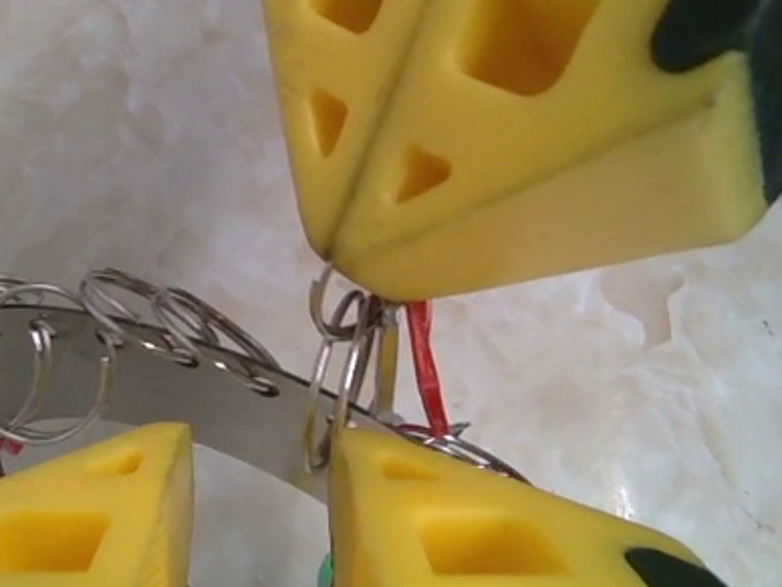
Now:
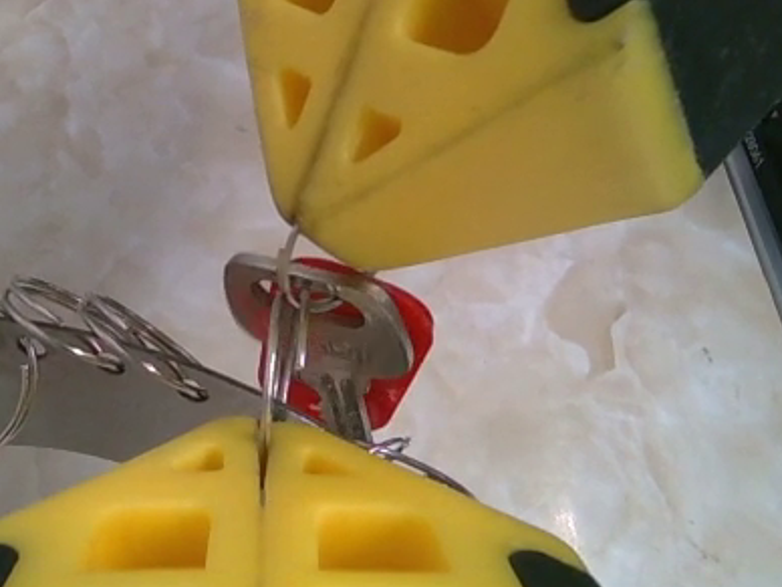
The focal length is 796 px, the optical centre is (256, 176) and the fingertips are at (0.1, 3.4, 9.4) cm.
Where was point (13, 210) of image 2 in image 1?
[77, 184]
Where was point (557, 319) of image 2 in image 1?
[612, 291]
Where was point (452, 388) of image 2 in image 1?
[505, 357]
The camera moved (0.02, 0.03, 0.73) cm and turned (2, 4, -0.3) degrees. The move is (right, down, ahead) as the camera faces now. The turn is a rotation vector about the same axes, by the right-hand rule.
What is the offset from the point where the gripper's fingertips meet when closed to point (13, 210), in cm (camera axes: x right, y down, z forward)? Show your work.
Same point in image 1: (77, 184)
Lens distortion: small
Without the rotation = (77, 184) rotated by (-2, -4, 0.3) degrees = (17, 211)
Shift in x = 17 - 13 = 4 px, too small to triangulate
Depth by eye ≈ 29.4 cm
Right of the camera = (x - centre x) · depth / focal length = (13 - 256) · 29.4 / 796 = -9.0 cm
Down from the camera = (y - centre y) · depth / focal length = (210 - 176) · 29.4 / 796 = 1.3 cm
From the fingertips = (right, down, depth) - fingertips = (-9.0, 1.3, 29.4) - (0.1, 3.4, 9.4) = (-9.1, -2.1, 20.0) cm
Between the fingers? no
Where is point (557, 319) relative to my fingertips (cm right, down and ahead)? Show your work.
Same point in image 1: (612, 291)
Lens distortion: small
Without the rotation = (612, 291) rotated by (-2, -4, 0.3) degrees = (548, 318)
Shift in x = 548 - 557 = -9 px, too small to triangulate
Depth by eye ≈ 27.9 cm
Right of the camera = (x - centre x) · depth / focal length = (557 - 256) · 27.9 / 796 = 10.6 cm
Down from the camera = (y - centre y) · depth / focal length = (319 - 176) · 27.9 / 796 = 5.0 cm
From the fingertips = (right, down, depth) - fingertips = (10.6, 5.0, 27.9) - (0.1, 3.4, 9.4) = (10.5, 1.6, 18.5) cm
Between the fingers? no
